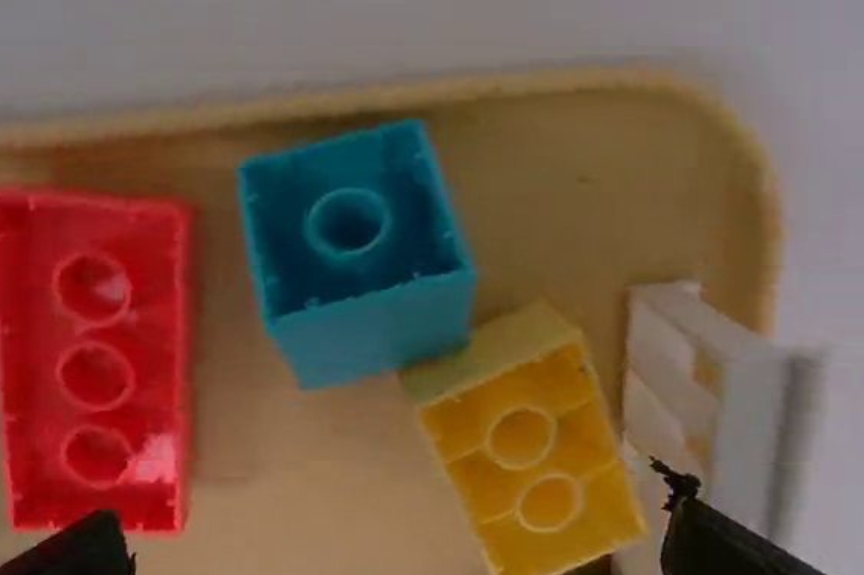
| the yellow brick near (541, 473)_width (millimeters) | 33 |
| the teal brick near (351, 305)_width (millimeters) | 34 |
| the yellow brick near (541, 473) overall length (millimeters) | 51 |
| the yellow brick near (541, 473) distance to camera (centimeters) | 11 |
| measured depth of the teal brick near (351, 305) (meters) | 0.09 |
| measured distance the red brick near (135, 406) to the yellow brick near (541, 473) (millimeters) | 79 |
